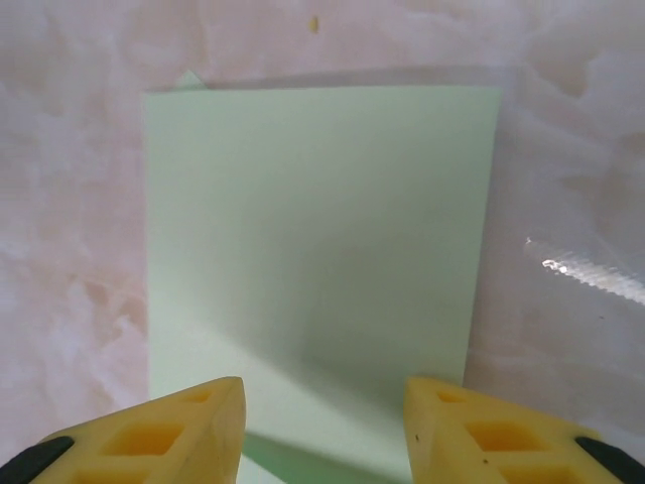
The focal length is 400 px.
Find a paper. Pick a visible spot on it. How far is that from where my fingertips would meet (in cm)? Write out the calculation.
Where the fingertips would meet: pixel (325, 396), depth ≈ 9.3 cm
Paper: pixel (316, 214), depth ≈ 10.1 cm
Forward = object depth - fingertip depth = 10.1 - 9.3 = 0.8 cm
Right of the fingertips ≈ -0.2 cm
Down from the fingertips ≈ -4.3 cm
Distance = sqrt(forward^2 + right^2 + down^2) = sqrt(0.8^2 + (-0.2)^2 + (-4.3)^2) = 4.4 cm
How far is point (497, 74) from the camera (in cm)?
8.4
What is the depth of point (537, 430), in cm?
6.5
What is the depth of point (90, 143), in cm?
11.8
